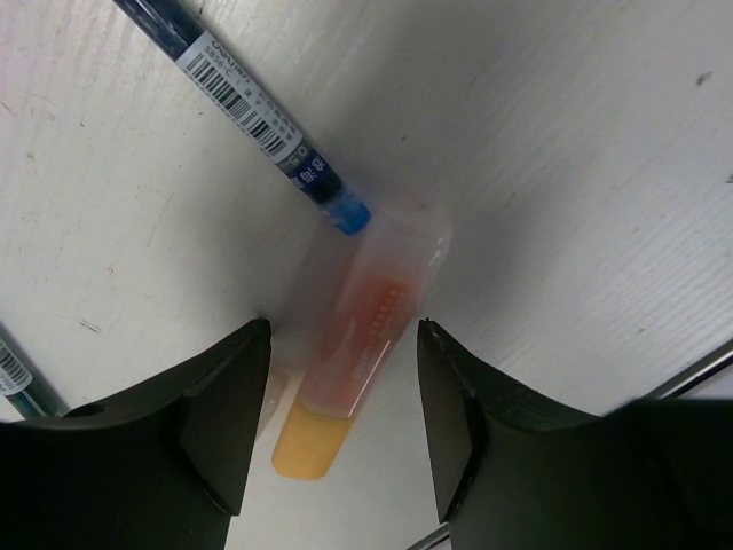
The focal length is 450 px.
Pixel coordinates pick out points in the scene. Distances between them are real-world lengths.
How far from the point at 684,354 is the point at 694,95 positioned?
0.106 metres

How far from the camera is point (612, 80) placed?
0.109 meters

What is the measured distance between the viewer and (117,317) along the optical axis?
144 millimetres

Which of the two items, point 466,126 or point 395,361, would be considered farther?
point 395,361

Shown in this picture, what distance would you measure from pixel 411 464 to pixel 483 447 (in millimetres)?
153

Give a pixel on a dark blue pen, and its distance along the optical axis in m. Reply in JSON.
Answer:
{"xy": [246, 114], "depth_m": 0.102}

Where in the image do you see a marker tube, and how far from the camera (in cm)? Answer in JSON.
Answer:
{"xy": [360, 344], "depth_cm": 13.9}

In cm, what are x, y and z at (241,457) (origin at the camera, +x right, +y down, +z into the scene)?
(-3.0, 4.6, 11.6)

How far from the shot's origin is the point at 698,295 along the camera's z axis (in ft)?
0.508

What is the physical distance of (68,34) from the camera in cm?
9.6

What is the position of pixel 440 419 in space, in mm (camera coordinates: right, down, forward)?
(19, 32, 102)

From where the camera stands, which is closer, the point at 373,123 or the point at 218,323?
the point at 373,123

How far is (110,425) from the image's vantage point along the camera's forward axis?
0.059 metres

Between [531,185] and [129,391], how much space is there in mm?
112

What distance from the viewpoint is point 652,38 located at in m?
0.104

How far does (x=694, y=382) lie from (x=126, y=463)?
21.0 centimetres

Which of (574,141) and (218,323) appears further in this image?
(218,323)

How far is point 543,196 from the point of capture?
128 millimetres

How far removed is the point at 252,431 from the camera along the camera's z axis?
126 millimetres
